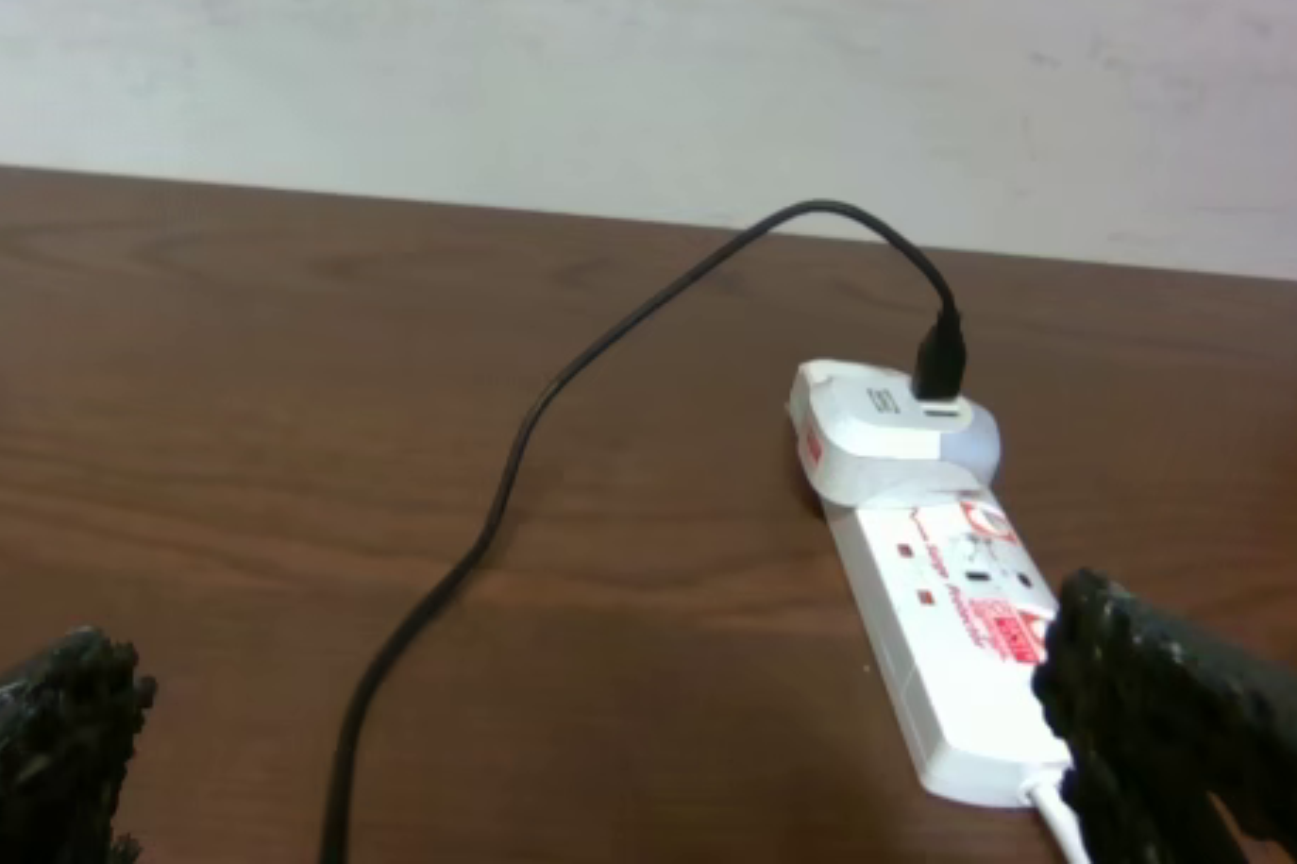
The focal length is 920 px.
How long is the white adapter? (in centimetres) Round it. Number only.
16
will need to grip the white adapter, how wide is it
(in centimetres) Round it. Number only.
7
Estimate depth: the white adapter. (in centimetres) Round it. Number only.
33
